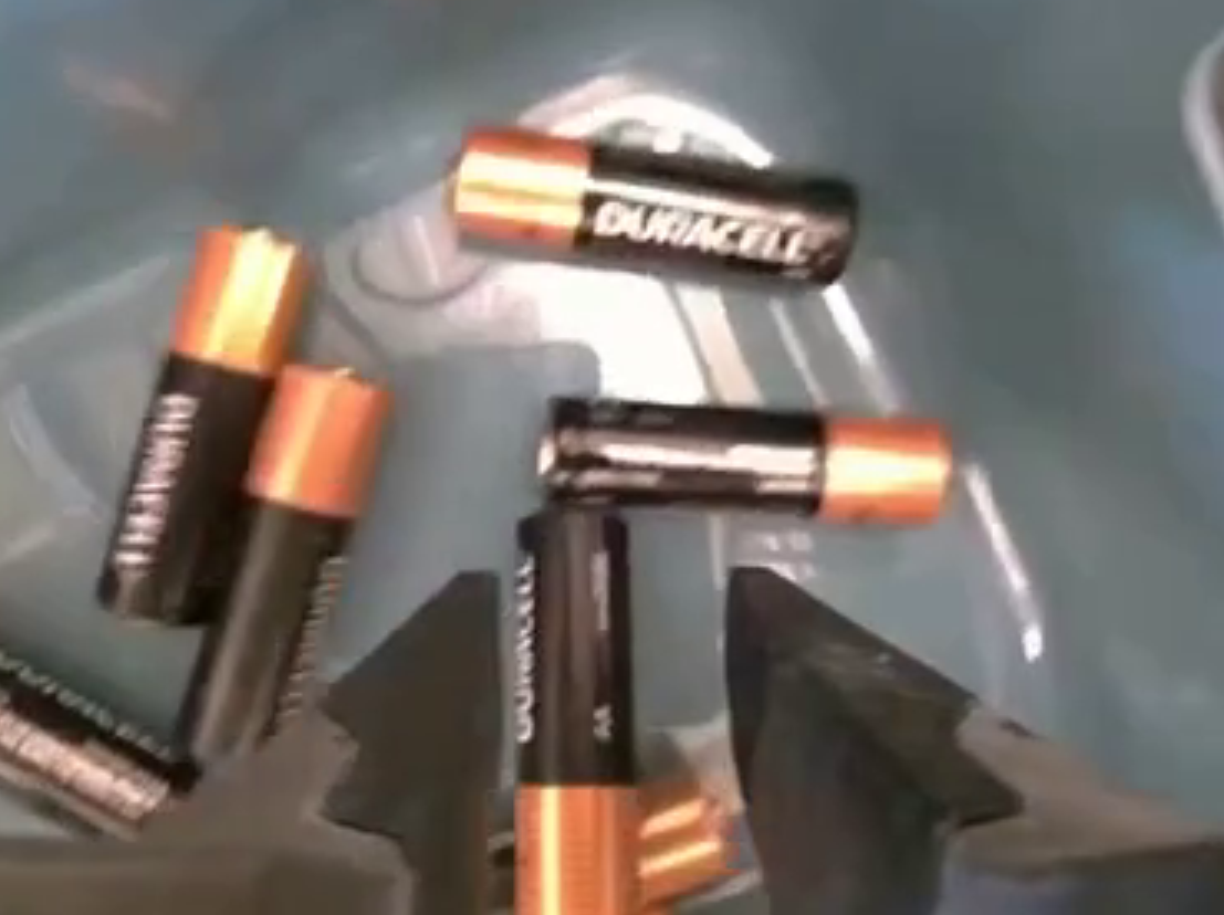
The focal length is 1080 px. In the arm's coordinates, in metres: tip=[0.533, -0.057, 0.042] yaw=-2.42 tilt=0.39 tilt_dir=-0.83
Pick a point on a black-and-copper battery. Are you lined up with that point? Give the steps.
Black-and-copper battery: pixel (565, 727)
Where the gripper would land: (591, 607)
Offset right in the picture: about -0.003 m
Offset up in the picture: about -0.013 m
Picture right, in the arm's axes = (cos(yaw), sin(yaw)) = (cos(-2.42), sin(-2.42)) = (-0.751, -0.661)
Picture up, in the arm's axes = (-sin(yaw), cos(yaw)) = (0.661, -0.751)
Move = offset right * picture right + offset up * picture up = -0.003 * (-0.751, -0.661) + (-0.013) * (0.661, -0.751) = (-0.006, 0.012) m
Target = tip + move = (0.533, -0.057) + (-0.006, 0.012) = (0.527, -0.045) m
Distance to move = sqrt((-0.006)^2 + 0.012^2) = 0.013 m
Lined up (within 0.02 m)? 0.013 < 0.02, so yes
